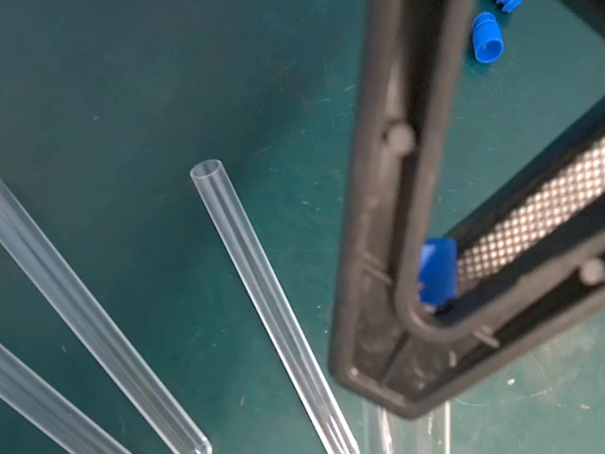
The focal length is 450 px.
Compared with the point at x=603, y=128, the point at x=541, y=389 is farther from the lens by 0.151 meters.
The scene depth at the point at x=99, y=3 is 0.256 meters.
Seen from the camera, the point at x=188, y=60 lies at a depth of 0.250 meters.
The point at x=603, y=128 lies at a distance from the point at x=99, y=3 of about 0.249 meters.
The depth of the point at x=357, y=358 is 0.063 meters.
